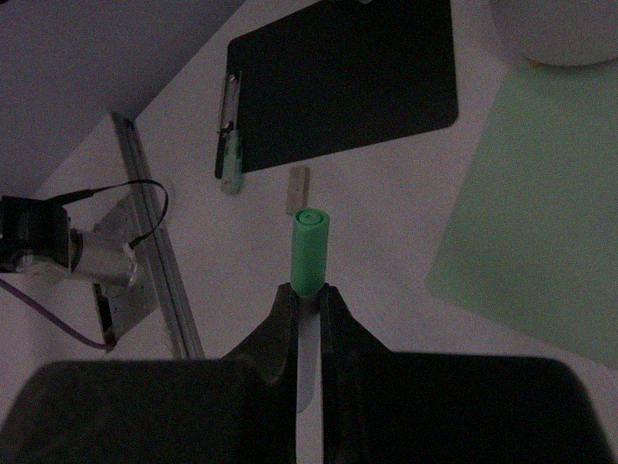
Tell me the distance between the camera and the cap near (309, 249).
121 mm
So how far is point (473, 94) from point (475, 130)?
37 mm
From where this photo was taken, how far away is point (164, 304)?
481 mm
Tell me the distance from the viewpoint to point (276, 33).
507 mm
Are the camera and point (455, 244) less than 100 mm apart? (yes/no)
no
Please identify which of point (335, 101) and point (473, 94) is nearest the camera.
point (473, 94)
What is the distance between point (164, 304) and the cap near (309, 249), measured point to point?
415 mm
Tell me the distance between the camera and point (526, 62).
332 mm
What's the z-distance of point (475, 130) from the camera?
341 mm
